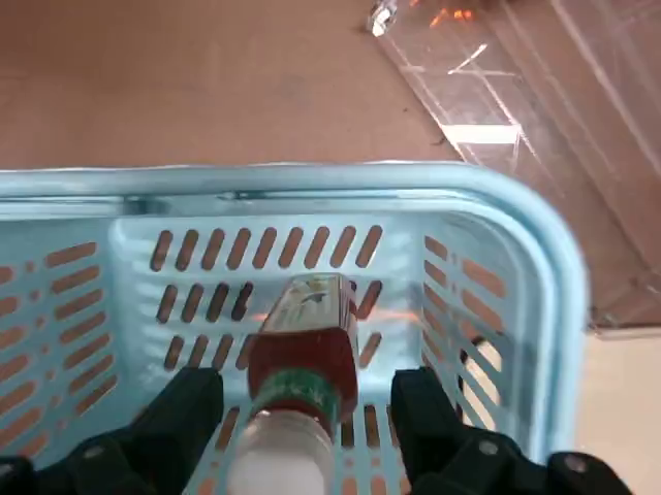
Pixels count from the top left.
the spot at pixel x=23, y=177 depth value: 0.148 m
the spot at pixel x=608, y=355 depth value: 0.349 m
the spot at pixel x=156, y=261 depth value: 0.336 m
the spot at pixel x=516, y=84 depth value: 0.304 m
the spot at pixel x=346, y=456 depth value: 0.287 m
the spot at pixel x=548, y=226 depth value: 0.150 m
